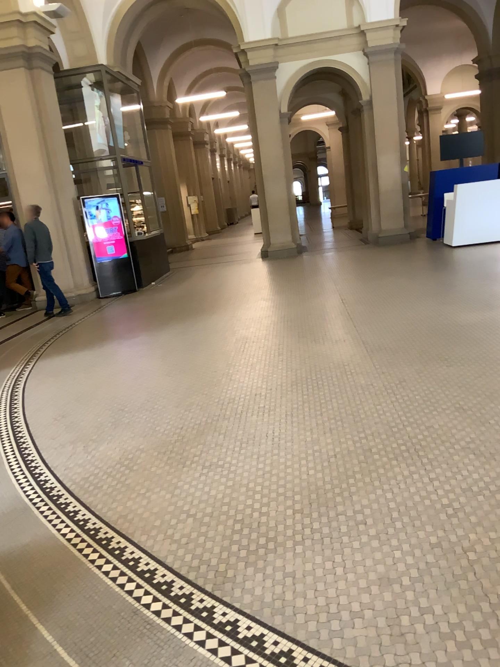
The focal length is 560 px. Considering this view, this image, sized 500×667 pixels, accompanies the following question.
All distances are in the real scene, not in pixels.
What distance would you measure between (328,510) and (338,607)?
2.01ft

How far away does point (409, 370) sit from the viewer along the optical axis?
167 inches

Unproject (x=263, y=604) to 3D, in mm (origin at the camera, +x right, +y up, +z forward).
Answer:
(44, -996, 2029)

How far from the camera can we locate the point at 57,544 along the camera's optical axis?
2576 mm

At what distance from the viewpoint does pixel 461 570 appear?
2068 mm

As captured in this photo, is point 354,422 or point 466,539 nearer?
point 466,539

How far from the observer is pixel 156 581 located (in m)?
2.23

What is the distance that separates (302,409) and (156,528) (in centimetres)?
149

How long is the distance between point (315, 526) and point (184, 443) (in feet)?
4.13

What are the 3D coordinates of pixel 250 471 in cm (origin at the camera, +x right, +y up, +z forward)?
(-1, -76, 303)

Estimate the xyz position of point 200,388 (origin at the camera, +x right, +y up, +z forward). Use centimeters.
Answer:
(-40, -45, 446)

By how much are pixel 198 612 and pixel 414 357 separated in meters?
3.03

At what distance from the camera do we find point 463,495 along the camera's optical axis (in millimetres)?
2539

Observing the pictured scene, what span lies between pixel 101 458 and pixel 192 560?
4.22 ft

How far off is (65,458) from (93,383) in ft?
4.90

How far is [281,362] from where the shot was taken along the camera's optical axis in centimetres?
482

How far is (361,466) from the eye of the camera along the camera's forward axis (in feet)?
9.56

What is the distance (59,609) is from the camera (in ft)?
7.05

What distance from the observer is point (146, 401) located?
432 centimetres
